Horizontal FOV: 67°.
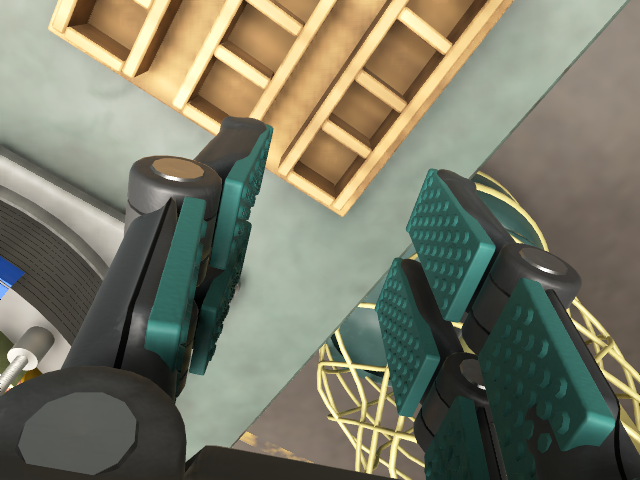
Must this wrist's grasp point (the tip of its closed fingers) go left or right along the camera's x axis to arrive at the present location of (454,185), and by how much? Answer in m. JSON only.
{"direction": "right", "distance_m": 0.032}

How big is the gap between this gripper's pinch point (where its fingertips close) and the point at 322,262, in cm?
17.7

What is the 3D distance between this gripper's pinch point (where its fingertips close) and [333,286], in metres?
0.187

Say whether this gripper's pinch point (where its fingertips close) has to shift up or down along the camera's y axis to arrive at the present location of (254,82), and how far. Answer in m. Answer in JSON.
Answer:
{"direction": "up", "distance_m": 0.078}

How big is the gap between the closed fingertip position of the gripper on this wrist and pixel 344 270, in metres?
0.180

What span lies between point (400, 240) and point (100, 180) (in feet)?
0.600

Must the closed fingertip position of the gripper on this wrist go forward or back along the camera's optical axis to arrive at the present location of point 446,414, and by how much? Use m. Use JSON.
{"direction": "back", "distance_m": 0.026}

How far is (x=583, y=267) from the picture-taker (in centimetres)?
127.6

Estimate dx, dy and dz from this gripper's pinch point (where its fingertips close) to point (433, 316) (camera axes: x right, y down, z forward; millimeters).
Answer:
(27, 16, -6)

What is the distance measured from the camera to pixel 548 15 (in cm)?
23.7

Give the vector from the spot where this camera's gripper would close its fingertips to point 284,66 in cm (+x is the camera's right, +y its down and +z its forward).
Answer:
(-1.9, -8.4, 9.3)

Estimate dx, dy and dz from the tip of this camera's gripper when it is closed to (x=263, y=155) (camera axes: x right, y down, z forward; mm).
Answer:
(-16, -24, -14)

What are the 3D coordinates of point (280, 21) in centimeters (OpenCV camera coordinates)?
(-1.8, -9.7, 21.3)

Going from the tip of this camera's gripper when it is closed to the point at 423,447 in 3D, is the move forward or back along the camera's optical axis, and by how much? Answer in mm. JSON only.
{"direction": "back", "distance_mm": 18}

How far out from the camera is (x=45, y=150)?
0.898ft

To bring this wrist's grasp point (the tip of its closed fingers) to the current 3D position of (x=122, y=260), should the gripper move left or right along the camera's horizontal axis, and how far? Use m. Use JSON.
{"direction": "left", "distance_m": 0.030}

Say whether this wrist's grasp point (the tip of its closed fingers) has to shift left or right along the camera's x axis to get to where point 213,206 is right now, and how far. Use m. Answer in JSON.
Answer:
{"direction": "left", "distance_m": 0.021}

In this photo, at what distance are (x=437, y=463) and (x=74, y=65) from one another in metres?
0.256

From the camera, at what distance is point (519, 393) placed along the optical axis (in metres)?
0.074

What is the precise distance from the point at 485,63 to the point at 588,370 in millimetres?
218
